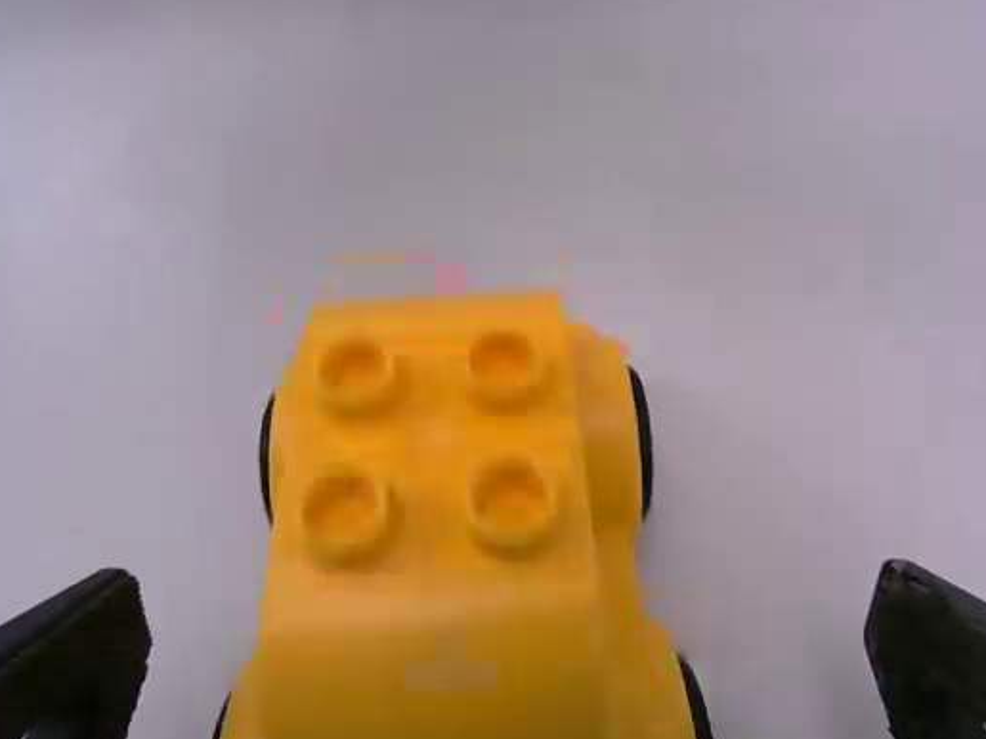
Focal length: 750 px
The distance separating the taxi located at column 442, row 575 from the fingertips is 2 centimetres.
